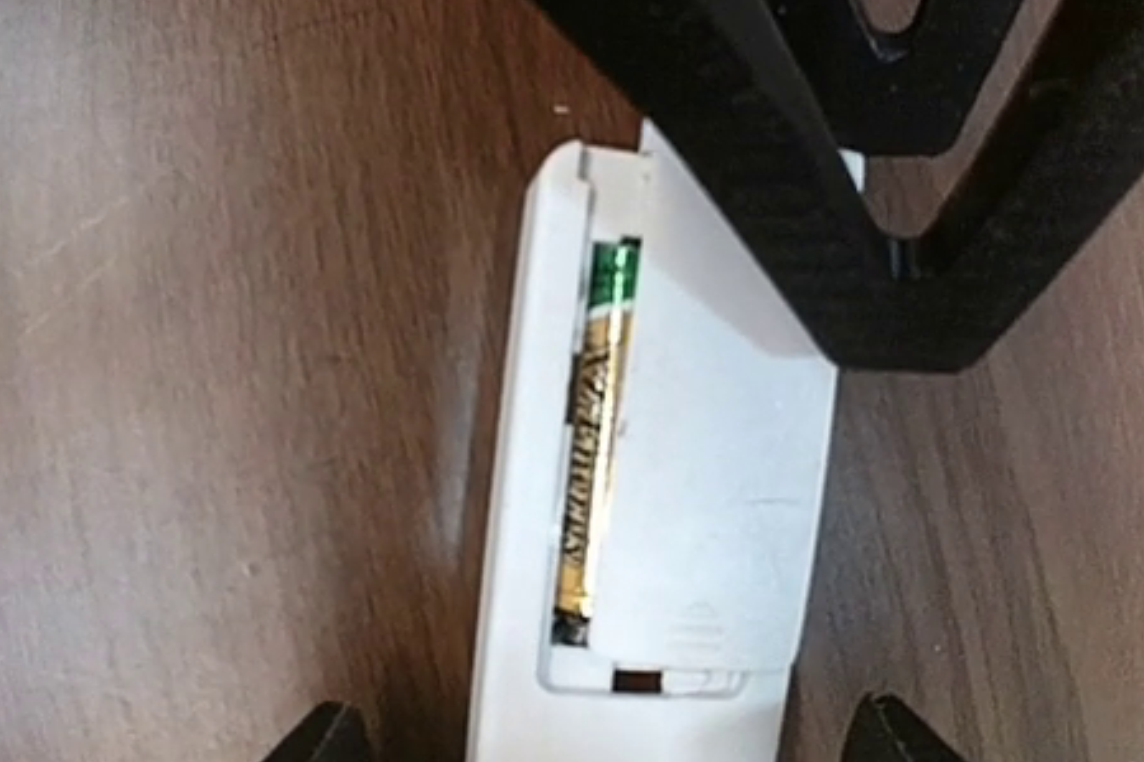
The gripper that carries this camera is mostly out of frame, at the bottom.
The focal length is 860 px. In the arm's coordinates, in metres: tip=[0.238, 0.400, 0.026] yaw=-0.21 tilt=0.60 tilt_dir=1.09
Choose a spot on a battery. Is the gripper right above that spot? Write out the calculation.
Battery: pixel (613, 275)
Going straight down, the gripper lands at: (608, 750)
Error right in the picture ≈ -0.001 m
Error up in the picture ≈ 0.056 m
Picture right, in the arm's axes = (cos(yaw), sin(yaw)) = (cos(-0.21), sin(-0.21)) = (0.978, -0.208)
Picture up, in the arm's axes = (-sin(yaw), cos(yaw)) = (0.208, 0.978)
Move = error right · picture right + error up · picture up = -0.001 · (0.978, -0.208) + 0.056 · (0.208, 0.978) = (0.011, 0.055) m
Target = tip + move = (0.238, 0.400) + (0.011, 0.055) = (0.249, 0.455) m
Distance to move = √(0.011² + 0.055²) = 0.056 m
Lined up (within 0.02 m)? 0.056 ≥ 0.02, so no
